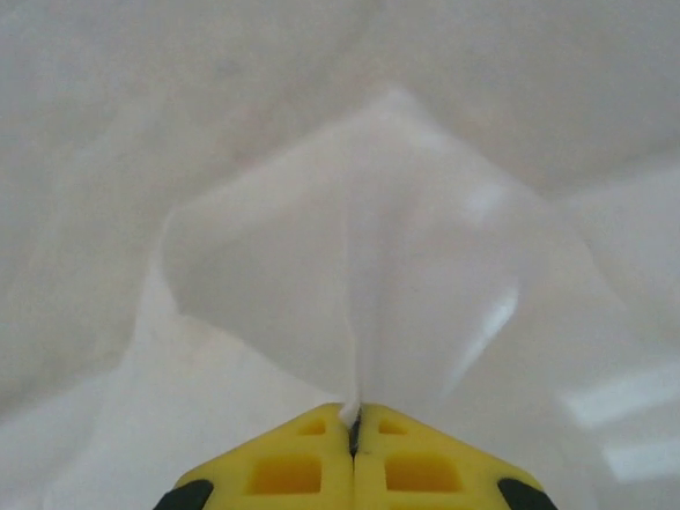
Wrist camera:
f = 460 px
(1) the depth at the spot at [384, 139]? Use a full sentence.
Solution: In this image, the depth of the spot at [384, 139] is roughly 6.7 in.
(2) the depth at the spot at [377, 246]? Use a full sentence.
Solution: In this image, the depth of the spot at [377, 246] is roughly 6.8 in.
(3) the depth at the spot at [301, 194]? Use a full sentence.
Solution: In this image, the depth of the spot at [301, 194] is roughly 6.9 in.
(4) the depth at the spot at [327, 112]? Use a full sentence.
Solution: In this image, the depth of the spot at [327, 112] is roughly 6.8 in.
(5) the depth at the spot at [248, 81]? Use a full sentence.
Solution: In this image, the depth of the spot at [248, 81] is roughly 7.0 in.
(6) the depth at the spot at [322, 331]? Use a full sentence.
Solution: In this image, the depth of the spot at [322, 331] is roughly 6.9 in.
